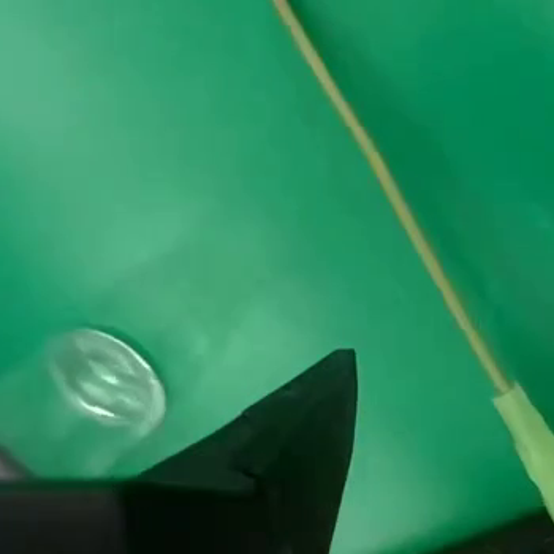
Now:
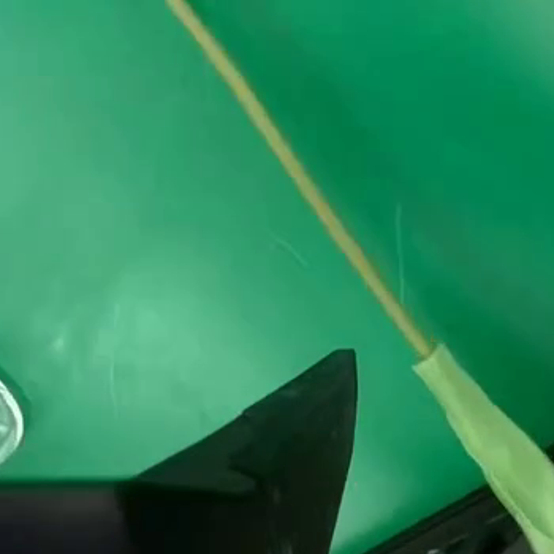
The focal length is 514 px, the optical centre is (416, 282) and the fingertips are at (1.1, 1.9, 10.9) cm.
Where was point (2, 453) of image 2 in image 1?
[144, 427]
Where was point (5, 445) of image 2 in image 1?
[146, 421]
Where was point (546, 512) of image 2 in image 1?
out of view
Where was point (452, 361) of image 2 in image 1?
[525, 397]
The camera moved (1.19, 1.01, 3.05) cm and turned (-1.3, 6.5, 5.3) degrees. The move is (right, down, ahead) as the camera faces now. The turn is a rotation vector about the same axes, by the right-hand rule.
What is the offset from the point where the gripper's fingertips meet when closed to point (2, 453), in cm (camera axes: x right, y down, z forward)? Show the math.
Match in image 1: (144, 427)
Lens distortion: small
With the camera's turn undone = (144, 427) rotated by (1.3, -6.5, -5.3) degrees = (82, 453)
Shift in x = 82 - 2 = 80 px
Pixels from centre = 82 - 416 = -334 px
Depth = (focal length · move right - pixels from centre · move ahead) / shift = (514 · 1.19 - (-334) · 3.05) / 80 = (611.66 - (-1018.7)) / 80 = 1630.36 / 80 = 20.4 cm
Right of the camera ≈ -16.7 cm
Down from the camera ≈ 6.9 cm
From the fingertips = (right, down, depth) - fingertips = (-16.7, 6.9, 20.4) - (1.1, 1.9, 10.9) = (-17.8, 5.0, 9.5) cm
Between the fingers? no
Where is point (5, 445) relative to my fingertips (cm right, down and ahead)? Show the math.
Match in image 1: (146, 421)
Lens distortion: small
With the camera's turn undone = (146, 421) rotated by (1.3, -6.5, -5.3) degrees = (84, 446)
Shift in x = 84 - 5 = 79 px
Pixels from centre = 84 - 416 = -332 px
Depth = (focal length · move right - pixels from centre · move ahead) / shift = (514 · 1.19 - (-332) · 3.05) / 79 = (611.66 - (-1012.6)) / 79 = 1624.26 / 79 = 20.6 cm
Right of the camera ≈ -16.7 cm
Down from the camera ≈ 6.6 cm
From the fingertips = (right, down, depth) - fingertips = (-16.7, 6.6, 20.6) - (1.1, 1.9, 10.9) = (-17.8, 4.7, 9.7) cm
Between the fingers? no
